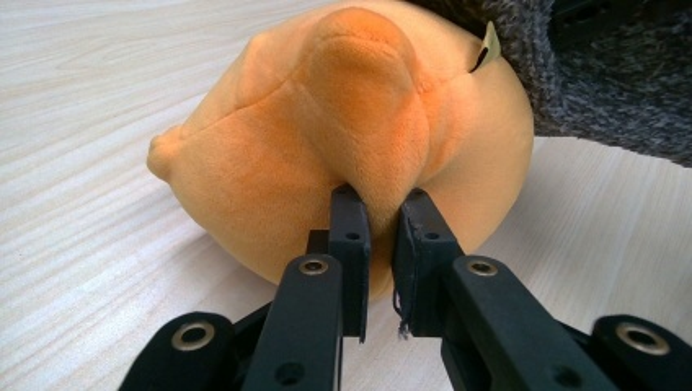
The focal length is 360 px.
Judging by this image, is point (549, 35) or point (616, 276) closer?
point (549, 35)

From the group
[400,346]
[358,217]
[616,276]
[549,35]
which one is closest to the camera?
[358,217]

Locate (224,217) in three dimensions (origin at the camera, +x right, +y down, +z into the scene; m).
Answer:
(-0.038, 0.007, 0.110)

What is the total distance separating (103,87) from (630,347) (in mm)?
265

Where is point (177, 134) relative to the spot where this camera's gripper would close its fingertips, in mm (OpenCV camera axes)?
(-68, -29, 8)

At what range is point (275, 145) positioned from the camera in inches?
3.91

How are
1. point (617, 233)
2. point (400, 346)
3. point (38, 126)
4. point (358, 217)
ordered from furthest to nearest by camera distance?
point (617, 233)
point (38, 126)
point (400, 346)
point (358, 217)

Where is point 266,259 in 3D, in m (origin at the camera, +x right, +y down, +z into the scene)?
(-0.025, 0.021, 0.114)

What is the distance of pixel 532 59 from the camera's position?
0.404ft

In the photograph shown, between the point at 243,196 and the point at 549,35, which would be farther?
the point at 549,35

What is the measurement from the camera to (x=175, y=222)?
16.9cm

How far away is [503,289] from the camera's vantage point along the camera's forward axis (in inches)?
2.54

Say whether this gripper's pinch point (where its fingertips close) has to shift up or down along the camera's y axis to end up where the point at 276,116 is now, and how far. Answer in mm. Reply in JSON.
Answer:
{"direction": "up", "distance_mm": 29}

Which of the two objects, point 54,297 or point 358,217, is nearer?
point 358,217

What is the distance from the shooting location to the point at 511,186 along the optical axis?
128mm

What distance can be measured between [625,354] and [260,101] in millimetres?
93

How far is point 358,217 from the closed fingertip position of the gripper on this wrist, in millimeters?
28

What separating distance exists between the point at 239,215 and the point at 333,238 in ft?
0.14

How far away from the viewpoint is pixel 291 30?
0.10 metres

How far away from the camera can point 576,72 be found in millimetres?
132

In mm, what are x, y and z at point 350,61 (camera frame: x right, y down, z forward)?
(1, -32, 84)

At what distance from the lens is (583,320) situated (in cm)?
18.4

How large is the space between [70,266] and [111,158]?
62mm

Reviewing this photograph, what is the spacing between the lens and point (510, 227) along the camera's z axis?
21.5 centimetres

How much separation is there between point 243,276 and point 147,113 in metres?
0.12

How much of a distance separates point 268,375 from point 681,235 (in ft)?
1.03

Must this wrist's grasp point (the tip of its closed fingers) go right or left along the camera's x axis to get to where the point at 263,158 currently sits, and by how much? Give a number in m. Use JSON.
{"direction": "left", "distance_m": 0.033}
